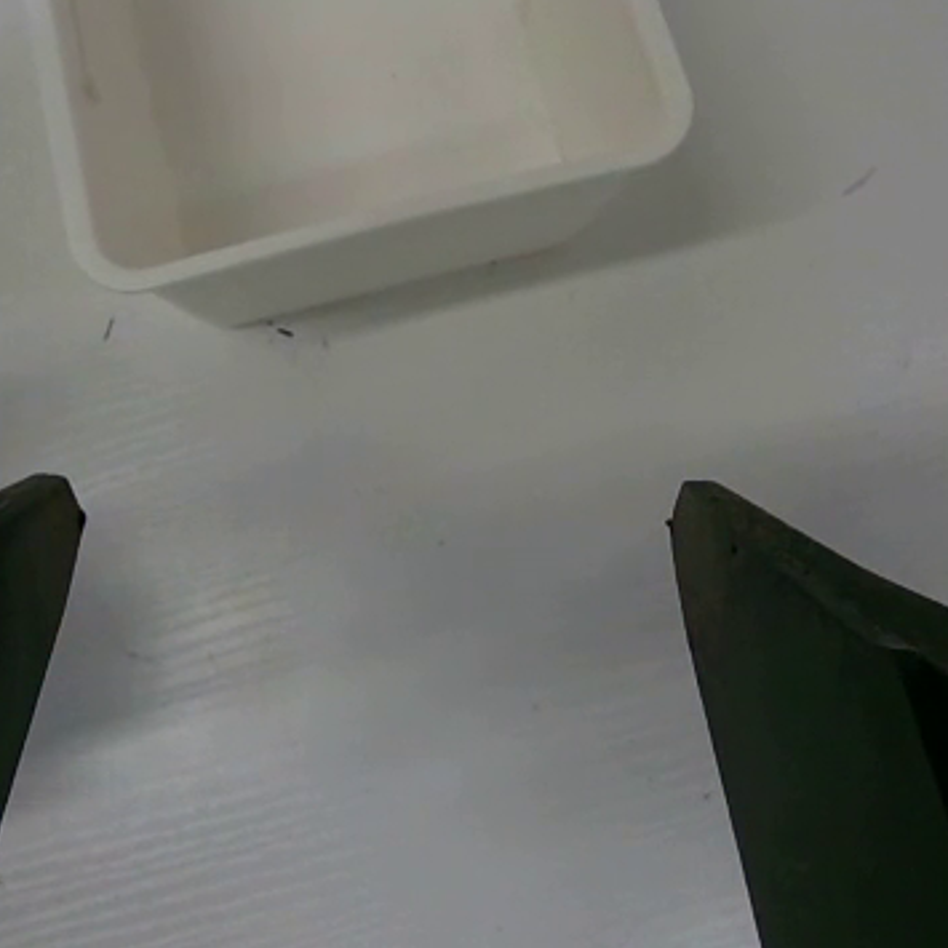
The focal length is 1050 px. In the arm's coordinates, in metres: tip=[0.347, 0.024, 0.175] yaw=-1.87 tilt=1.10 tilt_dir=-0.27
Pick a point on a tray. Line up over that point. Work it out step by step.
Tray: pixel (388, 244)
Going straight down, the gripper lands at: (423, 558)
Error right in the image ≈ -0.006 m
Error up in the image ≈ 0.074 m
Image right, in the arm's axes = (cos(yaw), sin(yaw)) = (cos(-1.87), sin(-1.87)) = (-0.295, -0.956)
Image up, in the arm's axes = (-sin(yaw), cos(yaw)) = (0.956, -0.295)
Move = error right · image right + error up · image up = -0.006 · (-0.295, -0.956) + 0.074 · (0.956, -0.295) = (0.073, -0.016) m
New position = tip + move = (0.347, 0.024) + (0.073, -0.016) = (0.420, 0.008) m
Distance to move = √(0.073² + (-0.016)²) = 0.075 m
Lined up before the move (within 0.02 m)? 0.075 ≥ 0.02, so no
